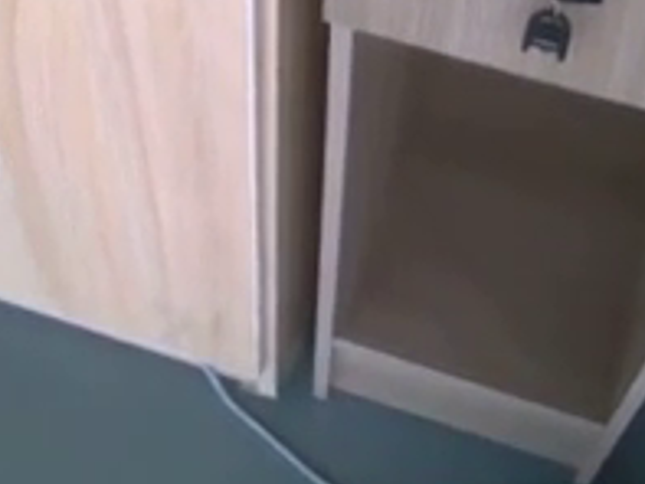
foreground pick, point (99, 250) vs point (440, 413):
Point (99, 250).
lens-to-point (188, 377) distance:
114.2 cm.
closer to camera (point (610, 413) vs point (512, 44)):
Point (512, 44).
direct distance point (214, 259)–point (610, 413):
37.9 cm.
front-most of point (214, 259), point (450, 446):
Point (214, 259).
